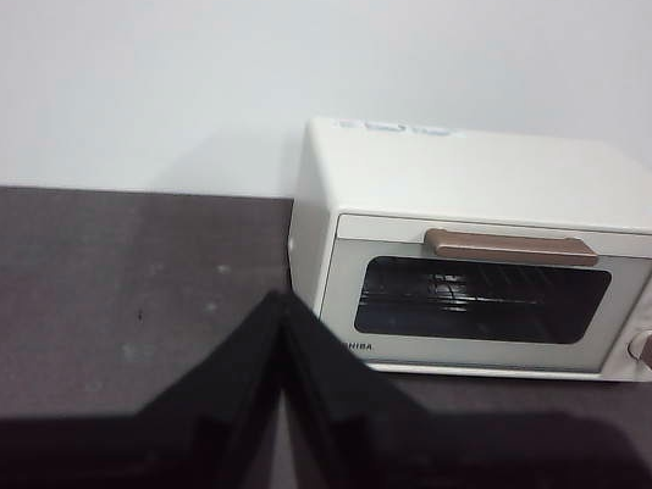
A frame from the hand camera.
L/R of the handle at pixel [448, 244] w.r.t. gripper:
Right.
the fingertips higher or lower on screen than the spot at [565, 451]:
Higher.
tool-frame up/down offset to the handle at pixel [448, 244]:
11.5 cm down.
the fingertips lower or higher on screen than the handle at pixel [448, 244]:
Lower.
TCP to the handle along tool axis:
28.9 cm.
